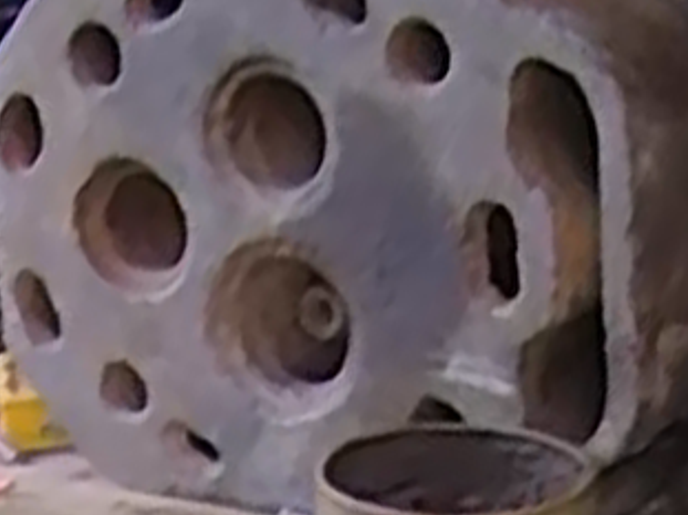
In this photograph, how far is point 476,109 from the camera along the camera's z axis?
431 millimetres

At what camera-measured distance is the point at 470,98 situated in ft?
1.412

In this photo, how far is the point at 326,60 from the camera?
45.7 centimetres

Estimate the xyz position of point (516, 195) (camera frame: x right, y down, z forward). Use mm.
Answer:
(43, -15, 436)

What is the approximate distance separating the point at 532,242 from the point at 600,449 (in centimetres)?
5.4

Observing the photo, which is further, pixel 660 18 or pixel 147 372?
pixel 147 372

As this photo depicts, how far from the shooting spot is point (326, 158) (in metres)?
0.468

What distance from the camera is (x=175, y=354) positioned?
50.1cm

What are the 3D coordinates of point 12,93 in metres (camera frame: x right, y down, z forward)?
(-0.099, -0.049, 0.519)

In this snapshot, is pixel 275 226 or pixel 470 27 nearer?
pixel 470 27

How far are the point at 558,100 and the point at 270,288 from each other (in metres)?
0.115

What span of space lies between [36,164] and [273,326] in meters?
0.085

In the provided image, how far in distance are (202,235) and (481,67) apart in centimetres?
10.6

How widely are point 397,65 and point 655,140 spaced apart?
0.228 ft

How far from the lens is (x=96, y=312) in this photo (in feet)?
1.690

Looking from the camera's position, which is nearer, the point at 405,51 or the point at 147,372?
the point at 405,51

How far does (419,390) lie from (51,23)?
0.502 ft

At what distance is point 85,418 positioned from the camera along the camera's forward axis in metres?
0.531

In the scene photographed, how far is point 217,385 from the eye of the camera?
0.497 meters

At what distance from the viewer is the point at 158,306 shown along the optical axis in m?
0.501

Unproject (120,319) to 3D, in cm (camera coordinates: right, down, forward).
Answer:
(-6.5, 1.8, 51.0)
